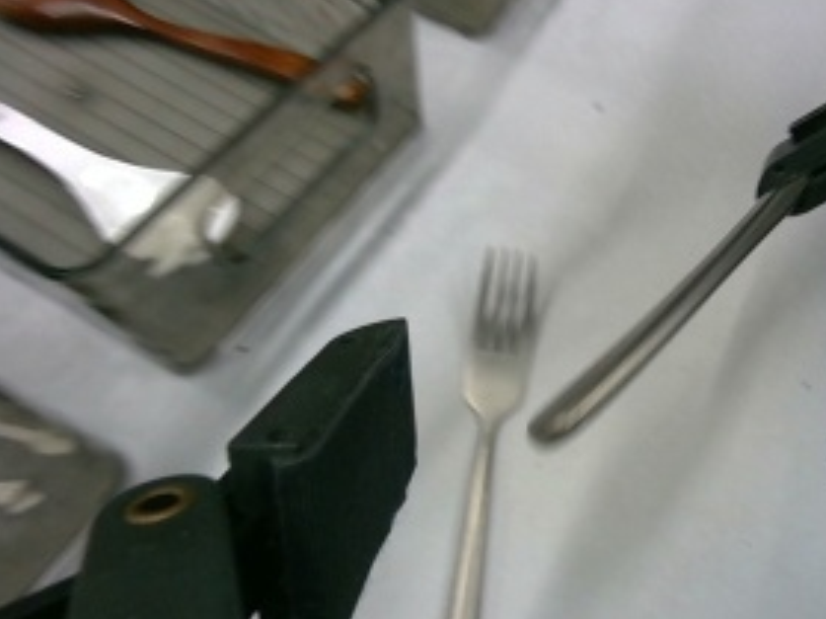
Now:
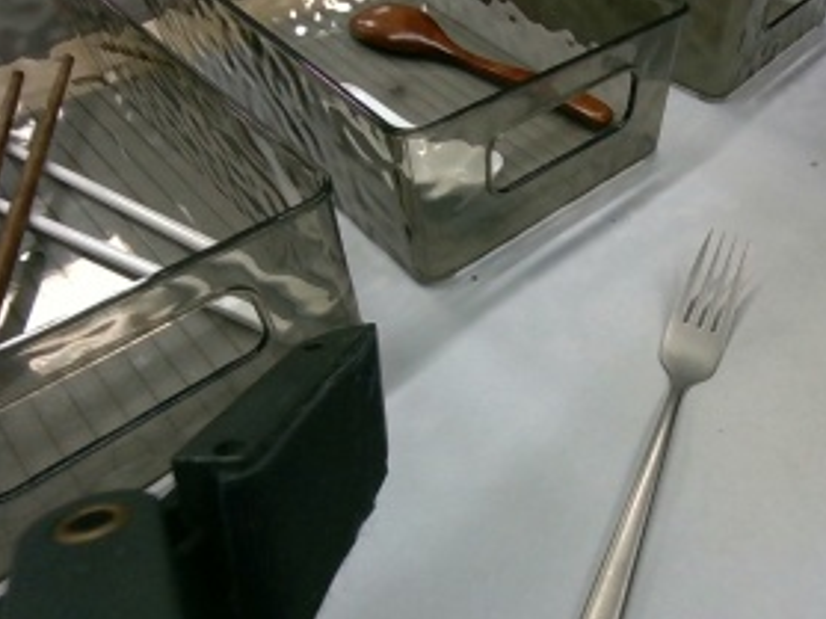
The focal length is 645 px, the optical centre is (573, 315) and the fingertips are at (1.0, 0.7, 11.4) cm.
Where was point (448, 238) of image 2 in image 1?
[199, 302]
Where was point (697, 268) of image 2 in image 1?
[486, 286]
